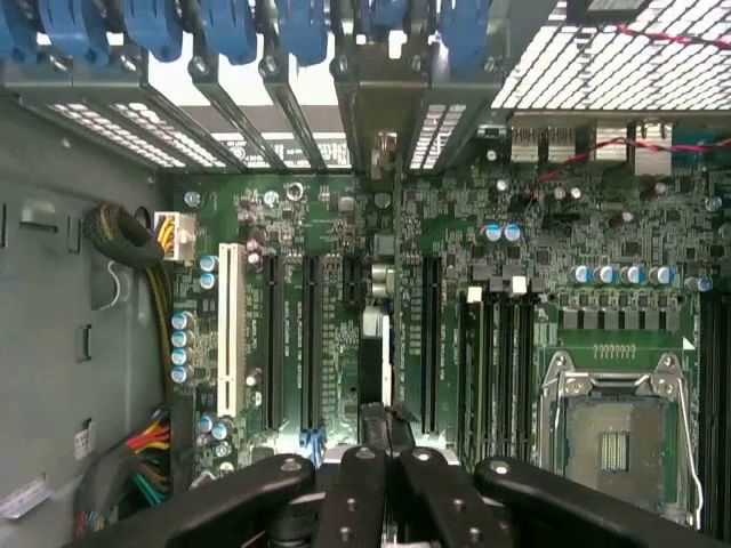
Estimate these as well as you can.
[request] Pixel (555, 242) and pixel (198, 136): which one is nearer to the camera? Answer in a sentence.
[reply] Pixel (198, 136) is closer.
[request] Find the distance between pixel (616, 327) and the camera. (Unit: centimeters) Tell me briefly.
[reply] 22.4 centimetres or so.
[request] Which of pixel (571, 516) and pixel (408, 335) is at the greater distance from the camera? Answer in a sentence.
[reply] Pixel (408, 335) is deeper.
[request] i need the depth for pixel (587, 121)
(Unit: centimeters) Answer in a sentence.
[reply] It's about 20.3 centimetres away.
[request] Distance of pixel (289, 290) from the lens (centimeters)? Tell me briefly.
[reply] Maybe 23.5 centimetres.
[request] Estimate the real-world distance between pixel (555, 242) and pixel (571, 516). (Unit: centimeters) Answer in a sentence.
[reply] I get 17.1 centimetres.
